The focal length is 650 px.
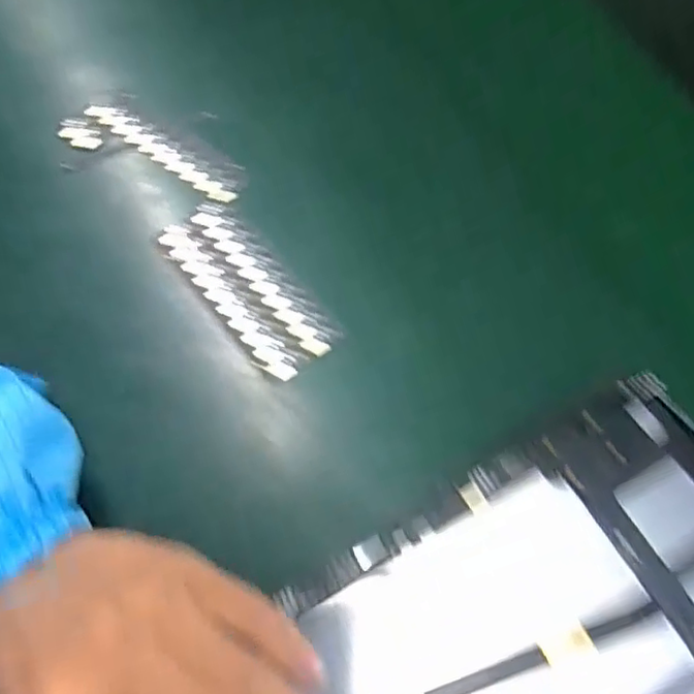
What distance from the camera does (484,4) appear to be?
1.23 m

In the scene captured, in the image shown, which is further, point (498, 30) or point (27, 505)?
point (498, 30)

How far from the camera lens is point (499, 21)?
1269mm

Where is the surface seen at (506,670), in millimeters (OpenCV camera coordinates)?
(58, 118, 237)

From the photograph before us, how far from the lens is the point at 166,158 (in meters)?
0.36

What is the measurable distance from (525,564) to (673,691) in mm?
65

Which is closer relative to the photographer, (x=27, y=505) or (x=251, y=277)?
(x=27, y=505)

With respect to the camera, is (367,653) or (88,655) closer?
(88,655)

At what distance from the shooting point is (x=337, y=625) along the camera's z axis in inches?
9.57

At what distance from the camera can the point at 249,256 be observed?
331 millimetres

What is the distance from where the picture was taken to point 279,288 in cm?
32.5

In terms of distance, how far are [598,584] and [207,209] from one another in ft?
0.84

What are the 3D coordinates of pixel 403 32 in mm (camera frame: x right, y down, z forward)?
(110, -617, 1276)

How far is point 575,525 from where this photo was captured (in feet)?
0.84

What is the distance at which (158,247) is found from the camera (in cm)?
33.9

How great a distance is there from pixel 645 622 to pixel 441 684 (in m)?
0.08

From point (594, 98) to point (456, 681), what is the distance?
130.3 centimetres

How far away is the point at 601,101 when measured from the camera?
1271 mm

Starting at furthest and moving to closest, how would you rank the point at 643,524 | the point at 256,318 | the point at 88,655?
1. the point at 256,318
2. the point at 643,524
3. the point at 88,655

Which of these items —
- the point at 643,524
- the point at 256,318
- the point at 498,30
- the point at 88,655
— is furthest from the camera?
the point at 498,30

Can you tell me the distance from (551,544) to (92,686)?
168 millimetres

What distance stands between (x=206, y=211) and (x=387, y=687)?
0.793ft

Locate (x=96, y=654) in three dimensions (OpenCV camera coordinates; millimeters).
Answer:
(-75, 93, 196)
